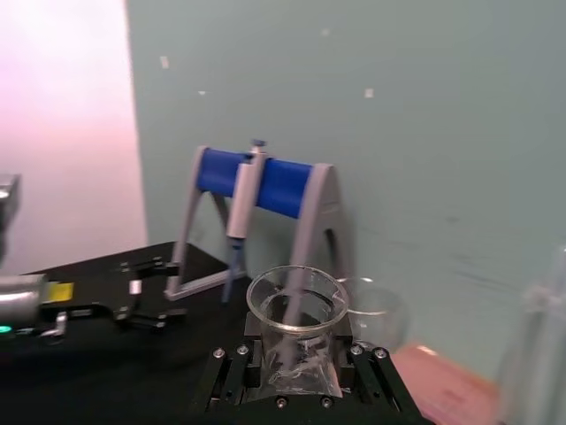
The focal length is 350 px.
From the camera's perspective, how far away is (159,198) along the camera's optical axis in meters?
1.01

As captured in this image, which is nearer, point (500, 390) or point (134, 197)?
point (500, 390)

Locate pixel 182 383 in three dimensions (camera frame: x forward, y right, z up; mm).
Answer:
(433, -123, -214)

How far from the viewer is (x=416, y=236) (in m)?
0.43

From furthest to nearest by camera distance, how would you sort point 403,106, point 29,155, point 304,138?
point 29,155 → point 304,138 → point 403,106

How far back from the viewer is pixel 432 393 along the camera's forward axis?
0.36 metres

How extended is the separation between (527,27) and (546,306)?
259 millimetres

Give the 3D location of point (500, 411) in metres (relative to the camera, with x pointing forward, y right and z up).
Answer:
(0.344, 0.219, -0.198)

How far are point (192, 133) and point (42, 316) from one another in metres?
0.54

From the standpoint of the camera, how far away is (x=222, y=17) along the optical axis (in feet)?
2.14

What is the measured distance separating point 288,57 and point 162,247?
1.780 feet

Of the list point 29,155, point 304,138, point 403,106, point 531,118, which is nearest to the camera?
point 531,118

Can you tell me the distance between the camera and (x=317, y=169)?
1.350 feet

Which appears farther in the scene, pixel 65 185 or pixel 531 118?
pixel 65 185

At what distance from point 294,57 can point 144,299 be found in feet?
1.60

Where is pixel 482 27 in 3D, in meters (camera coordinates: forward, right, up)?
(0.342, 0.200, 0.183)

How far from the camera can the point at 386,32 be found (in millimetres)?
418

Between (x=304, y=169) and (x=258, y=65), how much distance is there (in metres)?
0.27

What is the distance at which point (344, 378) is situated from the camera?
0.14 m

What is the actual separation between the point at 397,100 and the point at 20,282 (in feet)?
1.53

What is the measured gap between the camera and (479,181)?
36.8 cm

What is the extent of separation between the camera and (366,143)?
18.34 inches

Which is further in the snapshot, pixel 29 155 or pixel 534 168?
pixel 29 155
